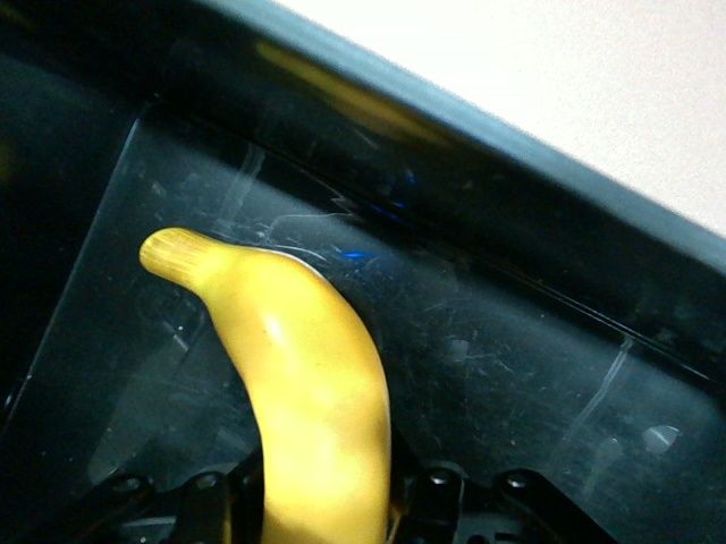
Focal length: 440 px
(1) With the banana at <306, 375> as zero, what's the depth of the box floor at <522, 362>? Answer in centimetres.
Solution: How much farther the box floor at <522, 362> is than the banana at <306, 375> from the camera: 4.3 cm.
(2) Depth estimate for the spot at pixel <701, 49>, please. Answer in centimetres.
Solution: From where the picture was taken, the spot at pixel <701, 49> is about 14.6 cm away.
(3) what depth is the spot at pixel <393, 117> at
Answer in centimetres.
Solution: From the lens, the spot at pixel <393, 117> is about 6.2 cm away.
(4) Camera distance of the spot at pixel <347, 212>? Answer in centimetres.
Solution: The camera depth at the spot at pixel <347, 212> is 15.0 cm.
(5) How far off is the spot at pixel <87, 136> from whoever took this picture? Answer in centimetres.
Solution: In this image, the depth of the spot at pixel <87, 136> is roughly 13.2 cm.
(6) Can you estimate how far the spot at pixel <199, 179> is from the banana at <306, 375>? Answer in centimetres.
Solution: The distance separating the banana at <306, 375> and the spot at pixel <199, 179> is roughly 8.1 cm.
